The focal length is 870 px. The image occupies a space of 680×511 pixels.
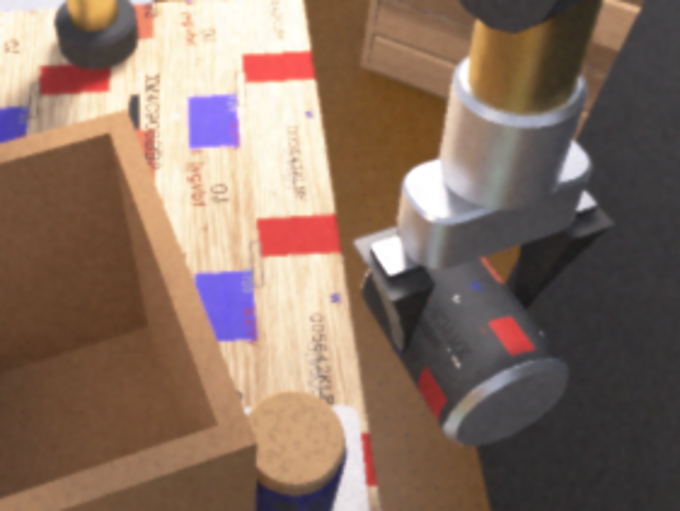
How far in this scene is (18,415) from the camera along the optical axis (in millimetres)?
579

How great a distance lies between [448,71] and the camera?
1985 mm

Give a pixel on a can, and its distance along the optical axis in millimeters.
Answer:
(477, 354), 466 millimeters

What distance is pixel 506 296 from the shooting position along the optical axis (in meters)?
0.497

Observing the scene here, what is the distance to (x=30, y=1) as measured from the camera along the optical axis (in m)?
1.492

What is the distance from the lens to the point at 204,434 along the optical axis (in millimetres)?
361

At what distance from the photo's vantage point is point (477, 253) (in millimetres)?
425

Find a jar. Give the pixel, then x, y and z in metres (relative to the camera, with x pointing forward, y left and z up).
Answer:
[296,463], at (0.475, 0.024, -0.114)

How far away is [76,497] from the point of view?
34.0 cm
